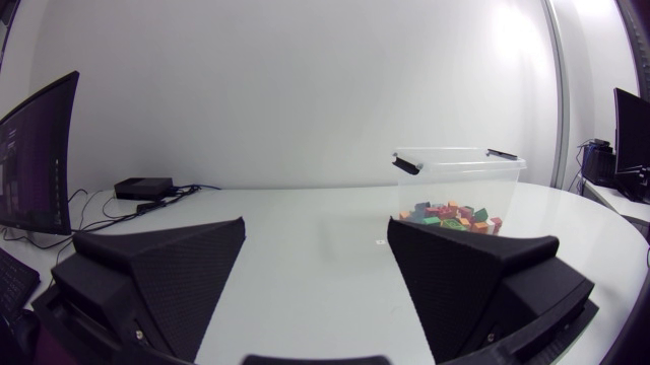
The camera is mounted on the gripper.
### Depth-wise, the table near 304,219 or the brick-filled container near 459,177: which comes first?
the brick-filled container

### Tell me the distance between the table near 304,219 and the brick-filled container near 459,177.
Best guess: 372 mm.

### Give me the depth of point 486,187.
The depth is 346 mm.

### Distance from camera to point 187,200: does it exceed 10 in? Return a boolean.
true

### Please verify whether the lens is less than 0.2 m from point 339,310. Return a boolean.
false

